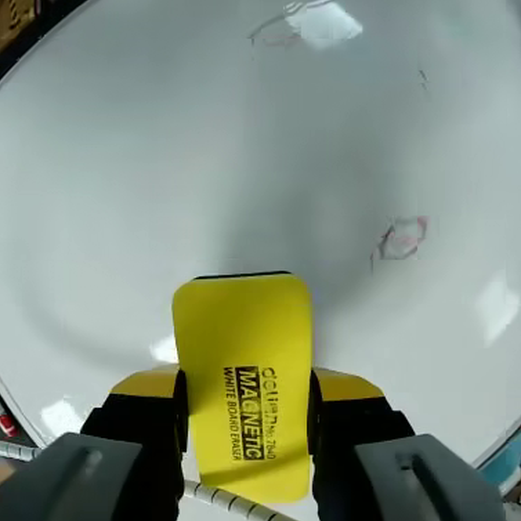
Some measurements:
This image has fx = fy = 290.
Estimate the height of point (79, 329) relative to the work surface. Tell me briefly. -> Its height is 0.0 cm.
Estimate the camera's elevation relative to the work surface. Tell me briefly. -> It's 16.5 cm up.
